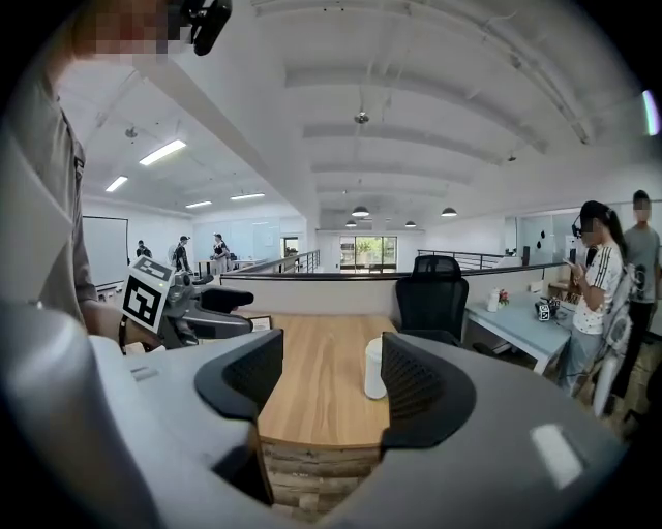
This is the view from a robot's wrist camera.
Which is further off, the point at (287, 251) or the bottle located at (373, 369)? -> the point at (287, 251)
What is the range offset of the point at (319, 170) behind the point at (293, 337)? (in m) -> 3.68 m
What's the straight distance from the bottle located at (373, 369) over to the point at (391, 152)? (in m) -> 4.69 m
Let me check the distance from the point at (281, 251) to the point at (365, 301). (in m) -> 5.05 m
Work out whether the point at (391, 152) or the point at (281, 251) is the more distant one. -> the point at (281, 251)
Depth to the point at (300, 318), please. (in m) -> 0.98 m
